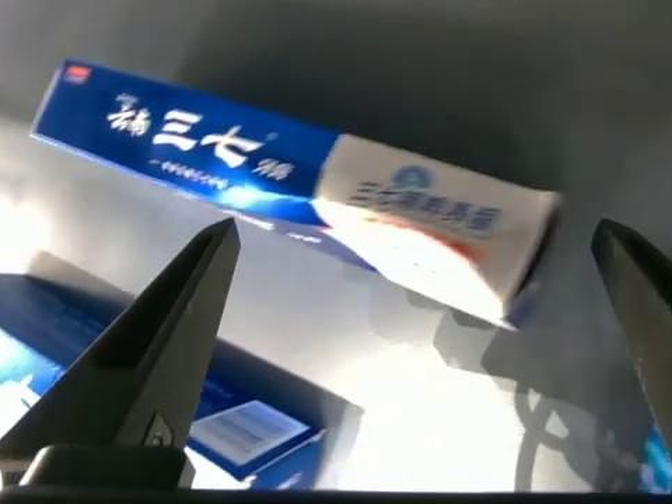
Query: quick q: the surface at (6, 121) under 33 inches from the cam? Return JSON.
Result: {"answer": true}
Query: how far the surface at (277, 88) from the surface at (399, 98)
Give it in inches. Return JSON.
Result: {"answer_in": 3}
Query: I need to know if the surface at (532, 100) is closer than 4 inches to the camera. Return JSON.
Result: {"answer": false}
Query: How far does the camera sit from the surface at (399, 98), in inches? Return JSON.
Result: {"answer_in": 9}
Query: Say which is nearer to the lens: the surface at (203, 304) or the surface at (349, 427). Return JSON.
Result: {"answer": "surface at (203, 304)"}
